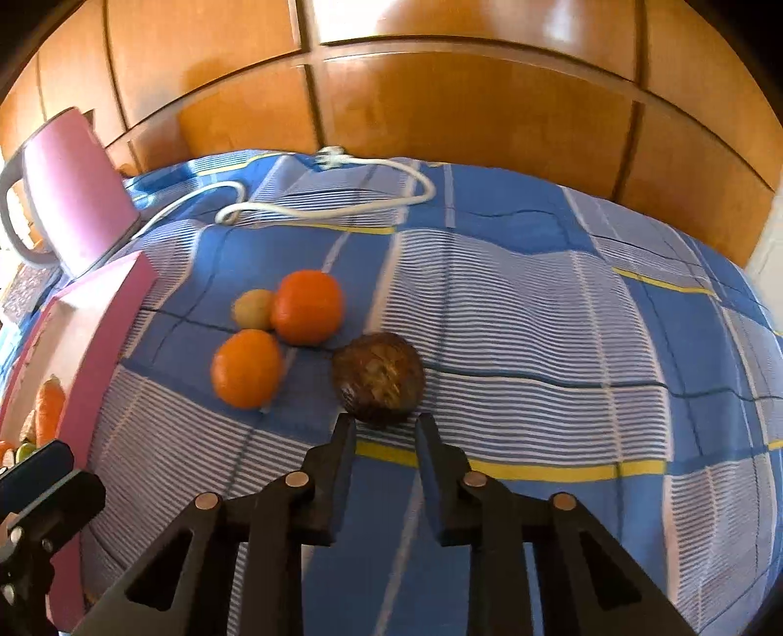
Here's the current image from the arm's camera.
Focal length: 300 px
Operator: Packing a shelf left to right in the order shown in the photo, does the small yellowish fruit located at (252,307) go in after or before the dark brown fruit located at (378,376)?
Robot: before
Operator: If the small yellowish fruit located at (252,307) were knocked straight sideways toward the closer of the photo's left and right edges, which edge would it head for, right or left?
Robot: left
